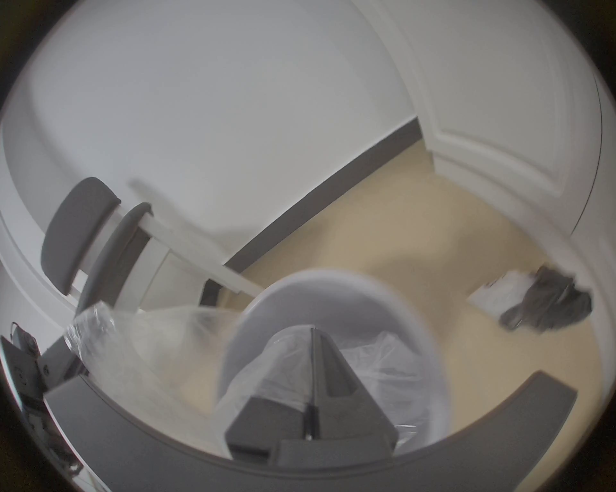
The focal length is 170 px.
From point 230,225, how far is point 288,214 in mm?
238

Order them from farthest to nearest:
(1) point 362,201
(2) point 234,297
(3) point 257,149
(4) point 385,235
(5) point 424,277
(2) point 234,297
(1) point 362,201
(3) point 257,149
(4) point 385,235
(5) point 424,277

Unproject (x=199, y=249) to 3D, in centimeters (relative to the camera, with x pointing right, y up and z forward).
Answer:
(-47.9, -1.0, 65.6)

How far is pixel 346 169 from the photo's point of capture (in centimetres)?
56.6

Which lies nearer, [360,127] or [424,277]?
[424,277]

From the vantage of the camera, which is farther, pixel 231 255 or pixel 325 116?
pixel 231 255

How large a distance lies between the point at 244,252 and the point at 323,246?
0.38m

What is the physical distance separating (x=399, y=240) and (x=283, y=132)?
18.35 inches

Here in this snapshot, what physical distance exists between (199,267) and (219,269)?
1.51 inches

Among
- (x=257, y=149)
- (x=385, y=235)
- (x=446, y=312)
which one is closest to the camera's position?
(x=446, y=312)

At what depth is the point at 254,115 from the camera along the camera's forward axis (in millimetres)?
406

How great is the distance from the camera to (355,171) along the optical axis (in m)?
0.57

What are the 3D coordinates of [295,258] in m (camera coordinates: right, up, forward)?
(-0.042, -0.042, 0.589)

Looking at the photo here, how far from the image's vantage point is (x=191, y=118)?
36.1 cm

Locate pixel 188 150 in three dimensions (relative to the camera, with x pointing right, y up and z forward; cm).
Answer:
(-38.6, 31.3, 41.8)

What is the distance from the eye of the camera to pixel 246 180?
0.53 meters

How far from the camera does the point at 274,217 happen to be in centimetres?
64.1

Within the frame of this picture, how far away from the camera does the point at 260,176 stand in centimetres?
53.3

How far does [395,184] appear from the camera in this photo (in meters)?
0.48

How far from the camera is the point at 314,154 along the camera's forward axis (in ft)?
1.70

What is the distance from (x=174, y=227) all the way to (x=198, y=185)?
22.6 cm

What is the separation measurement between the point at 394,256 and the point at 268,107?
0.55 m

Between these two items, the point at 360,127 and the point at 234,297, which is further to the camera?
the point at 234,297
